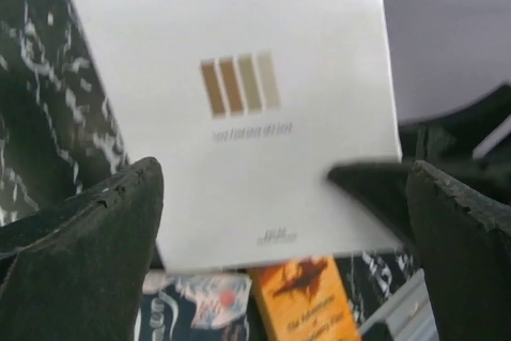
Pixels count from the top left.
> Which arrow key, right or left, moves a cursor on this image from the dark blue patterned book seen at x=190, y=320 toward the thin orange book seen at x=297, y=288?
right
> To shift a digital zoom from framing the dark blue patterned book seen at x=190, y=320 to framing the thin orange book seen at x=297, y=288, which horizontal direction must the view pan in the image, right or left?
right
